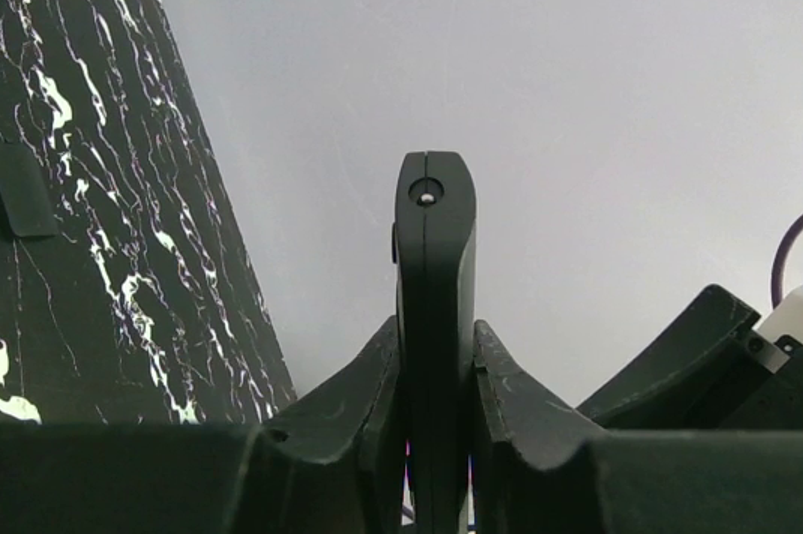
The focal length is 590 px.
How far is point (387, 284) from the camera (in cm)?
77.2
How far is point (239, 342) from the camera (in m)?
0.597
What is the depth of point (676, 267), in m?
0.769
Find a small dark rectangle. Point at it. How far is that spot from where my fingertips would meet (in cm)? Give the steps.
Where the fingertips would meet: at (435, 332), depth ≈ 14.9 cm
Small dark rectangle: at (23, 189), depth ≈ 34.4 cm
Ahead = object depth - fingertip depth = 34.4 - 14.9 = 19.5 cm
Right of the fingertips ≈ -24.8 cm
Down from the fingertips ≈ -5.9 cm
Straight-line distance = √(ahead² + right² + down²) = √(19.5² + (-24.8)² + (-5.9)²) = 32.1 cm
